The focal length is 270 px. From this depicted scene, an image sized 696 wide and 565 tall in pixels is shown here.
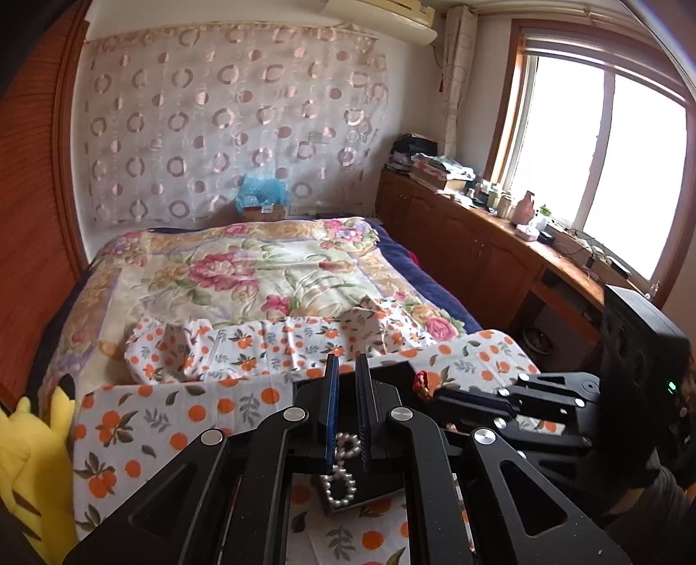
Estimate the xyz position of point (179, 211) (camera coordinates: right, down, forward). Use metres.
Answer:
(-1.206, -0.606, 1.573)

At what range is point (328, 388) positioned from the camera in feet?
0.316

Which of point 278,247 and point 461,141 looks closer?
point 278,247

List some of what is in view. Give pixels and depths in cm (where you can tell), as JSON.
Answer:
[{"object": "black tray", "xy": [391, 373], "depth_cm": 27.3}, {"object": "floral quilt", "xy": [260, 270], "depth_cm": 97.4}, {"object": "wooden counter", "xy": [500, 243], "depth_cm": 124.3}, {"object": "yellow plush toy", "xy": [34, 456]}, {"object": "white pearl bracelet", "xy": [343, 469]}]

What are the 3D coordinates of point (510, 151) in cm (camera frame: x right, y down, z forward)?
(118.0, -105.6, 147.2)

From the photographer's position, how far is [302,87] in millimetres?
1411

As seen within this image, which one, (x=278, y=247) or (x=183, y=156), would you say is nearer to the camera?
(x=278, y=247)

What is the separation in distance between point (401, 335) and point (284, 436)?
0.728 metres

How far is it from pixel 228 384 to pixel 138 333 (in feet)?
1.638

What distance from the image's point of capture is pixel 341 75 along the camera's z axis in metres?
1.434

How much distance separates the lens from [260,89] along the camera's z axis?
1322 millimetres

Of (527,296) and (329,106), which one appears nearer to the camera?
(527,296)

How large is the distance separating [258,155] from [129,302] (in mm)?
1405

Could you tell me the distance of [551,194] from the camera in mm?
1302

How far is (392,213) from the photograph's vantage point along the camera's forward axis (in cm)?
205.0

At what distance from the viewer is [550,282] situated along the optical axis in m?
1.050

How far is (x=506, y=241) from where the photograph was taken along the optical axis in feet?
3.945

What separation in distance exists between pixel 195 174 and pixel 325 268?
1.272 m
